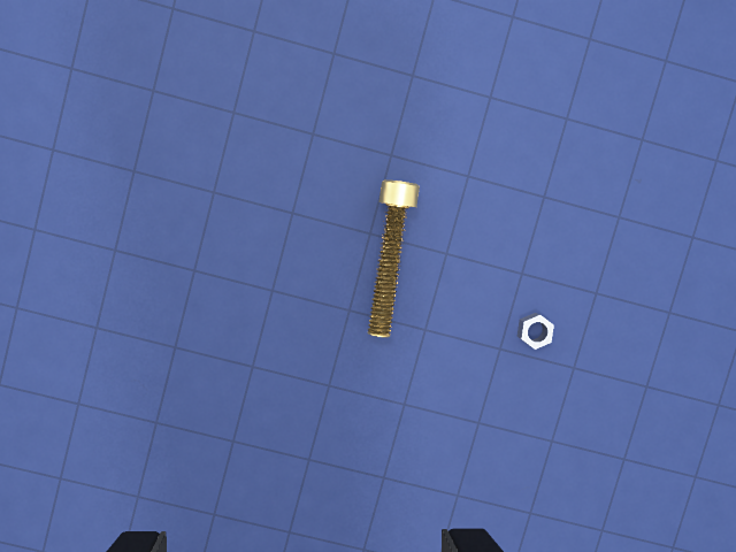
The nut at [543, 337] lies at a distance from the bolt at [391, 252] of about 7.6 cm.
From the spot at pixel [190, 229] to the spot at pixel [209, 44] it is 7.5 cm.
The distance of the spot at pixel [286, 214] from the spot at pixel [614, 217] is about 13.9 cm.
